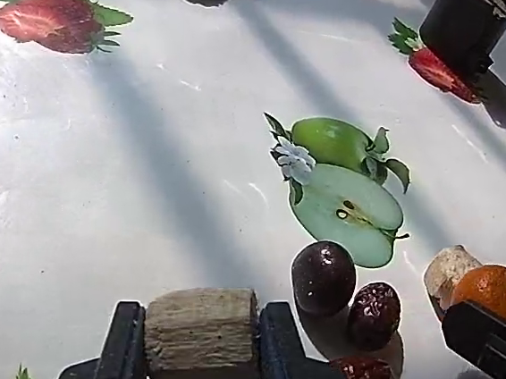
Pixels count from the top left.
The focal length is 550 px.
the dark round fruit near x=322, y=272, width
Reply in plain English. Side to side, the width of the dark round fruit near x=322, y=272 is about 2.3 cm.
